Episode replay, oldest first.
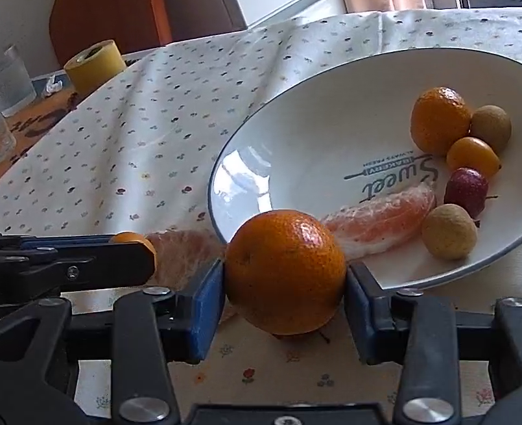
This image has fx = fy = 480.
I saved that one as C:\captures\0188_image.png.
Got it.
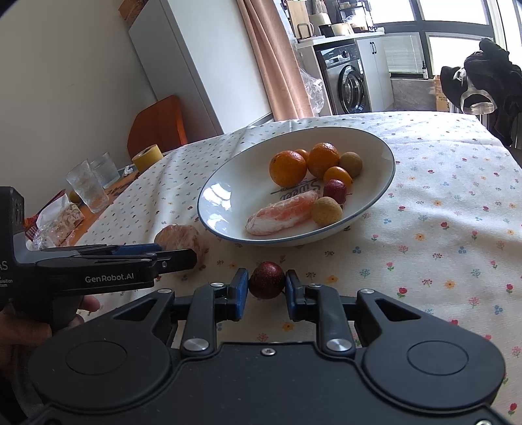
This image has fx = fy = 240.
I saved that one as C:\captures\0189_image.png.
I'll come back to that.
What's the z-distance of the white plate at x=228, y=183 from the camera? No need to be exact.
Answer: Somewhere near 12 inches.
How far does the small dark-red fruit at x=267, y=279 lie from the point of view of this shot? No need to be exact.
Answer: The camera is 5 inches from the small dark-red fruit at x=267, y=279.
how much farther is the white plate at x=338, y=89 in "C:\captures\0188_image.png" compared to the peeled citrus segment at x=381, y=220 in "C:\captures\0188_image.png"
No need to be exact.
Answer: Depth difference is 4 inches.
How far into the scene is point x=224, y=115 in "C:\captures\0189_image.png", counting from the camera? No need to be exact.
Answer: Around 40 inches.
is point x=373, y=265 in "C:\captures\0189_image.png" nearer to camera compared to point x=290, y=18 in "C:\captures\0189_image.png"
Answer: Yes.
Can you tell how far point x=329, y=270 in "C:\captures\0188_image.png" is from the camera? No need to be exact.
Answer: Its depth is about 5 inches.
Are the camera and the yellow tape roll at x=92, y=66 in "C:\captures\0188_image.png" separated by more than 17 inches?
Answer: Yes.
